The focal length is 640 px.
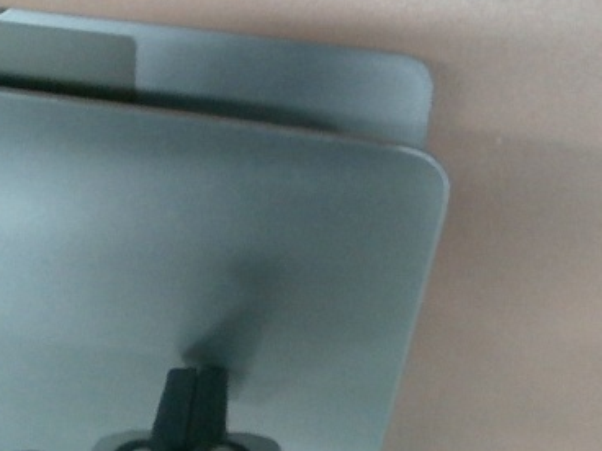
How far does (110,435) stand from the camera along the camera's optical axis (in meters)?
0.197

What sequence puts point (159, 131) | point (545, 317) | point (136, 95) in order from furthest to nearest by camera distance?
point (545, 317) > point (136, 95) > point (159, 131)

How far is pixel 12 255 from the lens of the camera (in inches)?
6.88

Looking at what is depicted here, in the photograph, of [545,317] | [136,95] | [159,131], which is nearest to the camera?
[159,131]

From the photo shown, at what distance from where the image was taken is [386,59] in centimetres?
16.9

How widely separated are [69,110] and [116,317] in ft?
0.200

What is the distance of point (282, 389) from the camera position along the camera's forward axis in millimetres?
184

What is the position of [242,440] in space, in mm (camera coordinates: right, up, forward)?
(-18, -64, 191)

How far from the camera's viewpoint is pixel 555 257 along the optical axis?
7.63 inches

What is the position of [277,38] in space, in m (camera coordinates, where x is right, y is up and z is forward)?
(-0.007, 0.052, 0.172)

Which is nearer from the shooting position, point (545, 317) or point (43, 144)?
point (43, 144)

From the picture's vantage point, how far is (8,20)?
176mm

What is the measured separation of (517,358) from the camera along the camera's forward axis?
207 mm

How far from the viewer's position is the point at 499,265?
0.644ft

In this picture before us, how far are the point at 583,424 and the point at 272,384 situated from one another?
0.103m

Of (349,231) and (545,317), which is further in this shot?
(545,317)

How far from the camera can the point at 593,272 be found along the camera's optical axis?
194mm

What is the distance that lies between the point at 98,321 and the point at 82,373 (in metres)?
0.020

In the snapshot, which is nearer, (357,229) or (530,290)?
(357,229)

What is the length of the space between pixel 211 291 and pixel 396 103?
71 millimetres

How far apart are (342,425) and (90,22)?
0.138m

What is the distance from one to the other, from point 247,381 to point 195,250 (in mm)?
43

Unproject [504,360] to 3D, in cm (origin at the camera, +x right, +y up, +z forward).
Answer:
(6.3, -4.2, 20.8)
